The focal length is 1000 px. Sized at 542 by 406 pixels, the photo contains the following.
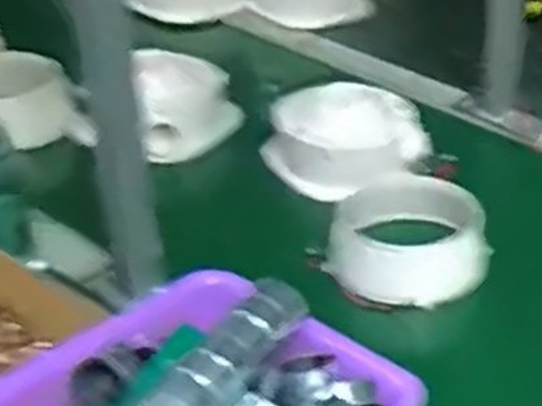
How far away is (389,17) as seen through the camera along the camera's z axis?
122.1 centimetres

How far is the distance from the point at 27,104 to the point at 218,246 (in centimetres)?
29.0

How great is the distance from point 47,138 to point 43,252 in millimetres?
212

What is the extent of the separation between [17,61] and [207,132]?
0.180 meters

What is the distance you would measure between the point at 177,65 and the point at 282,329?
45.4 cm

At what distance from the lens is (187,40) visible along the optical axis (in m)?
1.187

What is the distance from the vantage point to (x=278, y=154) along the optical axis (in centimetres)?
89.7

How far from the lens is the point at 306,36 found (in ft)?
3.845

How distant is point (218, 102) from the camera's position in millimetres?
1039

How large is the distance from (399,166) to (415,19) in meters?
0.363

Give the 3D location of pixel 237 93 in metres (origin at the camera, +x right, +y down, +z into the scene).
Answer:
(-0.030, -0.108, 1.046)

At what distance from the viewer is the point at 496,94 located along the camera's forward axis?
982 millimetres

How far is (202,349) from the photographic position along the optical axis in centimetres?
59.9

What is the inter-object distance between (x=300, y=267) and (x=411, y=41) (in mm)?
497

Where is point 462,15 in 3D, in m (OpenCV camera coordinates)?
(0.227, -0.224, 1.198)

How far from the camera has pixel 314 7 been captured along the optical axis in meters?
1.196

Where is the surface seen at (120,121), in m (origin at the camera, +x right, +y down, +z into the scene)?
(-0.101, -0.055, 0.753)

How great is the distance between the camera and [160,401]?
0.579 m
